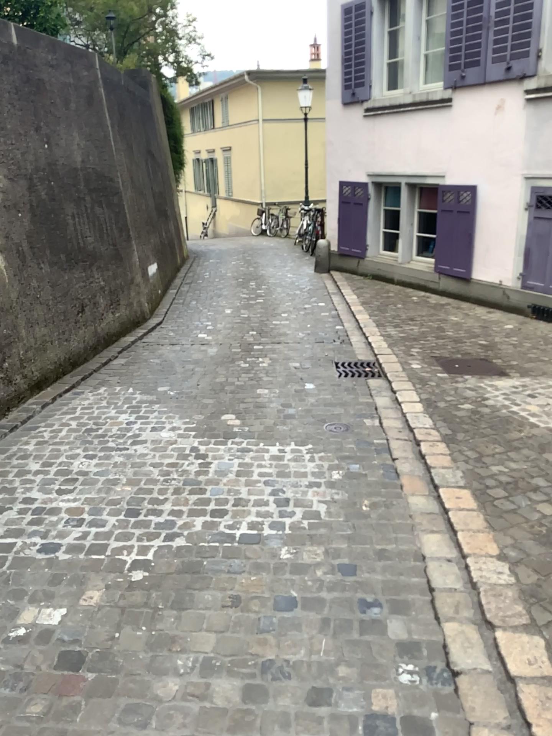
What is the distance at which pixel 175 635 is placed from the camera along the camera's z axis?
211cm

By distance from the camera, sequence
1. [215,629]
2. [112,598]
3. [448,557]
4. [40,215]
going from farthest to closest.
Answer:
[40,215] > [448,557] > [112,598] > [215,629]

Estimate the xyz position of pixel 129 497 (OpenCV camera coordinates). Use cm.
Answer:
(-72, 68, 302)

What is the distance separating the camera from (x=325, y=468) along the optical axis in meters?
3.35

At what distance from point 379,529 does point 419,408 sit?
1.52 m

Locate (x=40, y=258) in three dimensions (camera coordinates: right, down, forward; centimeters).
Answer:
(-180, -78, 466)

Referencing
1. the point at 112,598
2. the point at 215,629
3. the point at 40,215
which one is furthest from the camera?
the point at 40,215

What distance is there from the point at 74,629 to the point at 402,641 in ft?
3.74

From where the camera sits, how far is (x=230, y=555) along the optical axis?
2.56 meters

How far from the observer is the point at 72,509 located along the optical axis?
9.57 ft

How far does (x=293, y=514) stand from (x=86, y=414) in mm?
1870

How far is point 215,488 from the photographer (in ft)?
10.2

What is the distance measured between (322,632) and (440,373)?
3.14m

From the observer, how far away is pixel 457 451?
137 inches

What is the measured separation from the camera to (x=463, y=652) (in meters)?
2.04

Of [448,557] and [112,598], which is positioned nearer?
[112,598]

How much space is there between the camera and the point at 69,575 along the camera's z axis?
7.95 ft

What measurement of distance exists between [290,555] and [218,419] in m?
1.56

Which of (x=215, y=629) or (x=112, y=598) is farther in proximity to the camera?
(x=112, y=598)

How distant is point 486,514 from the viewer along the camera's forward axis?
2809 millimetres

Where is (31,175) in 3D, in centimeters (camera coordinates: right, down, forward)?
(-185, -140, 462)

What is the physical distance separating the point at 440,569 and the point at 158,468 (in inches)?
62.8
